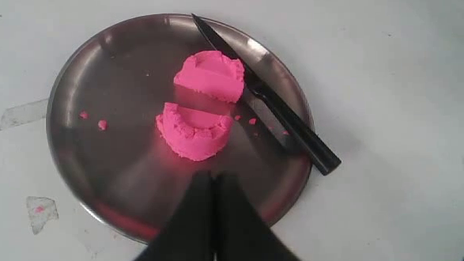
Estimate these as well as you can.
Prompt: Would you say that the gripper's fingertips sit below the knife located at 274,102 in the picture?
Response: Yes.

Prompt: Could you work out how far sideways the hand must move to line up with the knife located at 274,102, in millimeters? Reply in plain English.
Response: I need to move sideways to line up with the knife located at 274,102, and the move is 64 mm to the right.

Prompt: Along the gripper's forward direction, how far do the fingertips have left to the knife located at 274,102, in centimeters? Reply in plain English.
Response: Depth-wise, along the approach, the knife located at 274,102 lies in front of the fingers by 27.2 cm.

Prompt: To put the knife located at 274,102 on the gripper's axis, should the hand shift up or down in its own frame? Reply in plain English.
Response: For pointing at the knife located at 274,102, the required vertical shift in the gripper frame is down.

